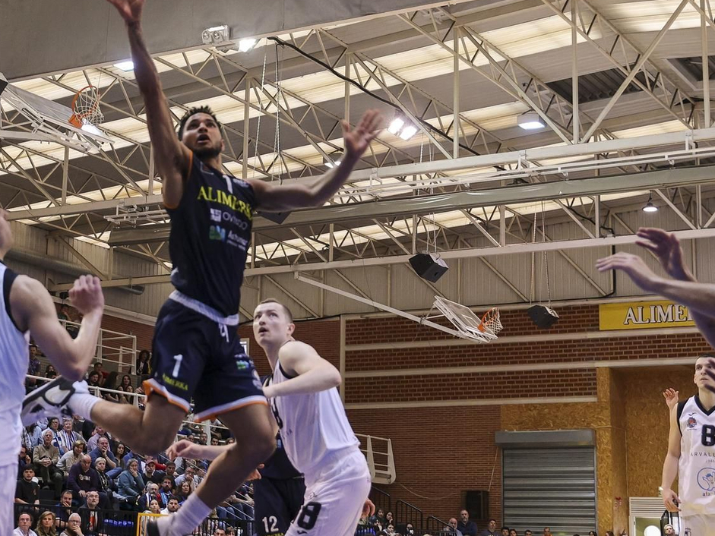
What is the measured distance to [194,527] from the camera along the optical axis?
19.7 ft

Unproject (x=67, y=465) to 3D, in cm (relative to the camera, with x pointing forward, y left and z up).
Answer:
(2117, 472, -322)

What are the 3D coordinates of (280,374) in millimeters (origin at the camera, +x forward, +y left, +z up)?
(7250, 425, -586)

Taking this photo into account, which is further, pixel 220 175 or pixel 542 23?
pixel 542 23

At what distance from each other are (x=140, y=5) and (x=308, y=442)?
3.04m

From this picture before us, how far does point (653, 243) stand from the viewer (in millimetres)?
4506

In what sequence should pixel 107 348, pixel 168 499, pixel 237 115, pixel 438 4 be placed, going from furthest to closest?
pixel 107 348 > pixel 237 115 > pixel 168 499 > pixel 438 4

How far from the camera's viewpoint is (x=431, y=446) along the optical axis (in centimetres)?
3883

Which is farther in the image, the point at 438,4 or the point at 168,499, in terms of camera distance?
the point at 168,499

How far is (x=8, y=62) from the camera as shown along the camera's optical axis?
19545 millimetres

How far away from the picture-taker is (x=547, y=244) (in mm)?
26737

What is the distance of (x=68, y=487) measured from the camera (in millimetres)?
20525

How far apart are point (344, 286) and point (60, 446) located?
59.1ft

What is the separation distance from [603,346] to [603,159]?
12.6m

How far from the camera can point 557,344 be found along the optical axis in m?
37.5

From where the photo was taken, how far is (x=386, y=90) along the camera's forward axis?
2540 cm

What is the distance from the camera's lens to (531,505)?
37619mm

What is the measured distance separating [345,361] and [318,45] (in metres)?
17.9

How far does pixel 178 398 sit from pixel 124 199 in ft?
73.4

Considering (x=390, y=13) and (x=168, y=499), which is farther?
(x=168, y=499)

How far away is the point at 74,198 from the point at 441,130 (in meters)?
9.39

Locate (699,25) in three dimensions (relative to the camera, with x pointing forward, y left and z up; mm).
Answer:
(23451, -5915, 4241)

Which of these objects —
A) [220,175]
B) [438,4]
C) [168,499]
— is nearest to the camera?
[220,175]
